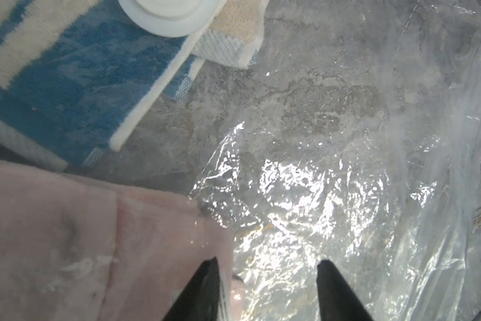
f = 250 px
Question: How far are the pincers' tips from the bag located at [342, 173]? Tell me briefly.
Answer: The gap is 11.6 centimeters.

Question: How far the fingers are from the pink towel located at [30, 232]? Tell me briefly.
Answer: Estimated at 10.5 centimeters.

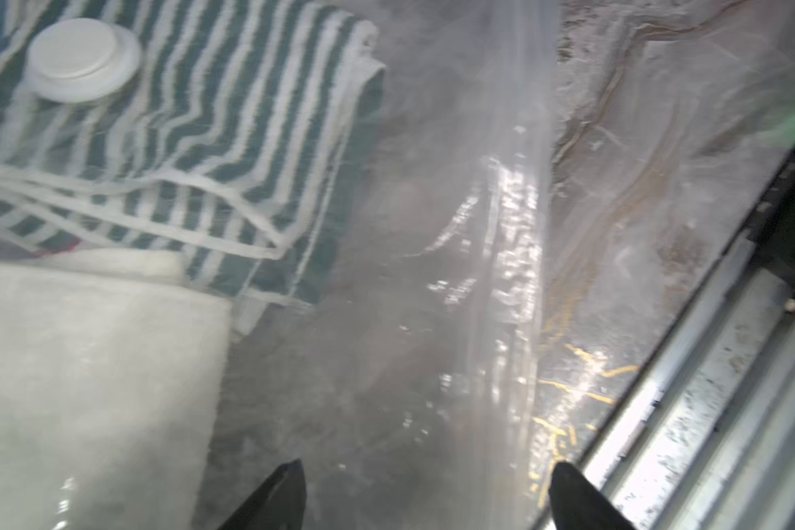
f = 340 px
Question: How far are the pincers' tips from the vacuum bag located at [423, 238]? Tell me briefly.
Answer: The gap is 13.5 centimeters.

